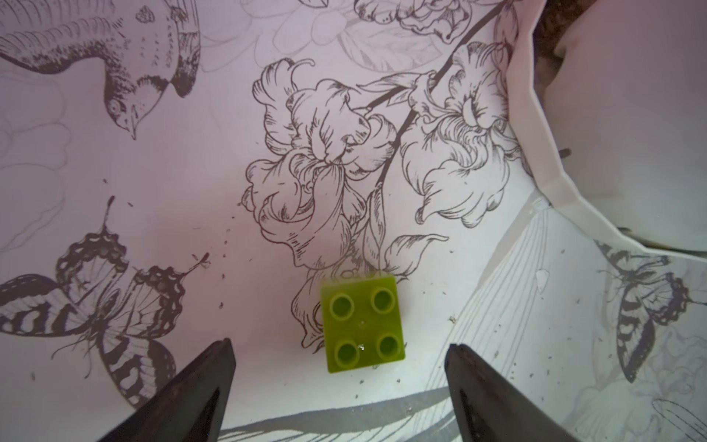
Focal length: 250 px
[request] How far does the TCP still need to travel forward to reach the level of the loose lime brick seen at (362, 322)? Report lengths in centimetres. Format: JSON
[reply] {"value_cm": 0.6}
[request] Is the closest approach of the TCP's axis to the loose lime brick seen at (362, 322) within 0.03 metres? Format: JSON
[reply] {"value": true}
